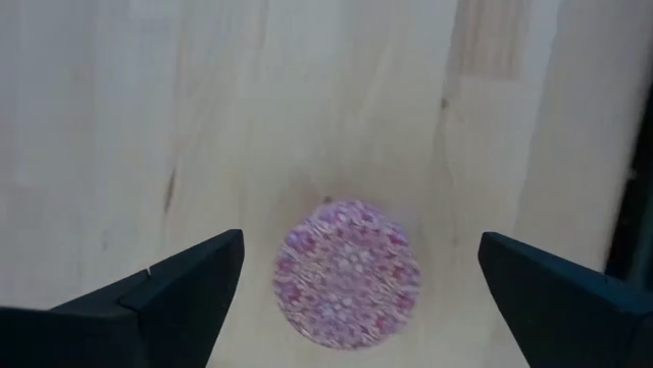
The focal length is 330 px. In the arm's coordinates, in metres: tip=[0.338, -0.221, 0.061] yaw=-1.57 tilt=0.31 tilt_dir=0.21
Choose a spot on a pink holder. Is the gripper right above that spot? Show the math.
Pink holder: at (347, 273)
Where the gripper would land: (358, 232)
Error right in the picture ≈ -0.004 m
Error up in the picture ≈ -0.018 m
Picture right, in the arm's axes = (cos(yaw), sin(yaw)) = (cos(-1.57), sin(-1.57)) = (0.001, -1.000)
Picture up, in the arm's axes = (-sin(yaw), cos(yaw)) = (1.000, 0.001)
Move = error right · picture right + error up · picture up = -0.004 · (0.001, -1.000) + (-0.018) · (1.000, 0.001) = (-0.018, 0.004) m
Target = tip + move = (0.338, -0.221) + (-0.018, 0.004) = (0.320, -0.217) m
Length of the move = √((-0.018)² + 0.004²) = 0.018 m
Lined up (within 0.02 m)? 0.018 < 0.02, so yes
